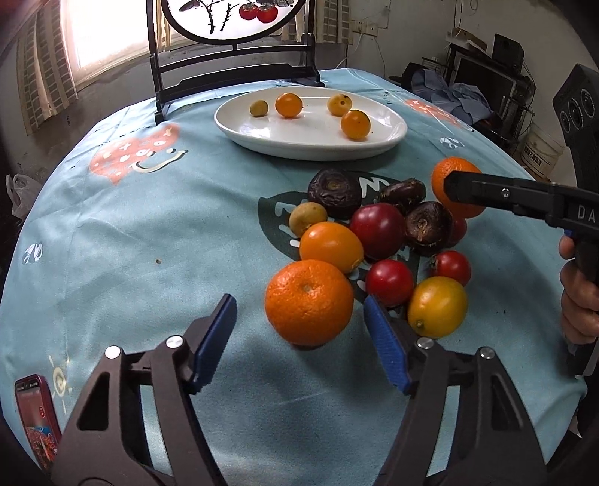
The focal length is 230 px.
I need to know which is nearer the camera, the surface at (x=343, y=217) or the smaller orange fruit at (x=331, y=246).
the smaller orange fruit at (x=331, y=246)
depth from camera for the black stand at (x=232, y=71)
around 38.6 cm
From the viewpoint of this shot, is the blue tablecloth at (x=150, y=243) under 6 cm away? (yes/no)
no
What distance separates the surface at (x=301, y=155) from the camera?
around 20.6 cm
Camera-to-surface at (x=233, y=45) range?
around 34.0 cm
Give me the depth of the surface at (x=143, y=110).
around 40.7 cm
